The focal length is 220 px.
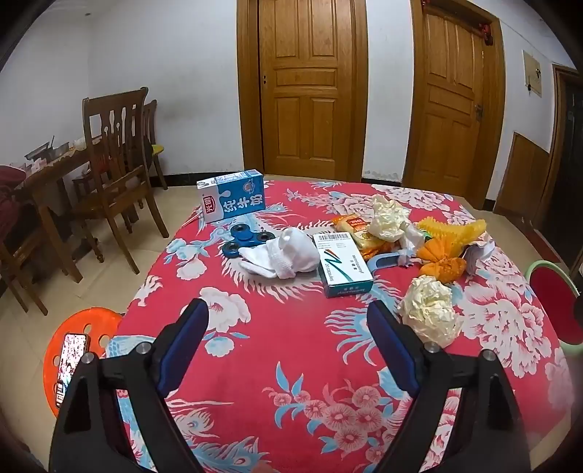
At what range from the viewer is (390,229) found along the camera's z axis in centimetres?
24.7

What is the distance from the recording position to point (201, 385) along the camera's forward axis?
14.7cm

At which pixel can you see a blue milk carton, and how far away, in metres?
(233, 200), 0.354 metres

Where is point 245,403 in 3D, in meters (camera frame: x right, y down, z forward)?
(-0.033, 0.126, 0.137)

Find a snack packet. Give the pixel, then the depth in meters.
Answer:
(359, 231), 0.283 meters

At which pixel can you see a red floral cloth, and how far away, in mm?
(277, 342), 184 mm

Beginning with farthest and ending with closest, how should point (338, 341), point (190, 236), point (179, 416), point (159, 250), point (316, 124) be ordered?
point (316, 124) → point (159, 250) → point (190, 236) → point (338, 341) → point (179, 416)

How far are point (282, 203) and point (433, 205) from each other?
0.32m

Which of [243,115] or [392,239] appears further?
[243,115]

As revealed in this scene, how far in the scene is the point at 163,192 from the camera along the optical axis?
1.94 meters

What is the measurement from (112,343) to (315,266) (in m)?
0.24

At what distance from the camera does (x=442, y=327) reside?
14.3 centimetres

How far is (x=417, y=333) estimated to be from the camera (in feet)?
0.52

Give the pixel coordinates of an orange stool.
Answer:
(73, 322)

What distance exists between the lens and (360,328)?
0.629 ft

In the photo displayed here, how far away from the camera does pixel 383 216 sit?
9.53 inches

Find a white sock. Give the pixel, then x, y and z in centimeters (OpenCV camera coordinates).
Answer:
(288, 257), at (-0.1, 1.7, 23.1)

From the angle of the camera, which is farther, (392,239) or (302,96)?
(302,96)

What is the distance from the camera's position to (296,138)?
185.4cm

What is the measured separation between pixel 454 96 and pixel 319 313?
2.26m

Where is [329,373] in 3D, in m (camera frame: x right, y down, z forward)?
(0.033, 0.108, 0.158)

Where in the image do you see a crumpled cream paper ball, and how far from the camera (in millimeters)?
[430, 309], 159 millimeters

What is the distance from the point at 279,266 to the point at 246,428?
15.9cm
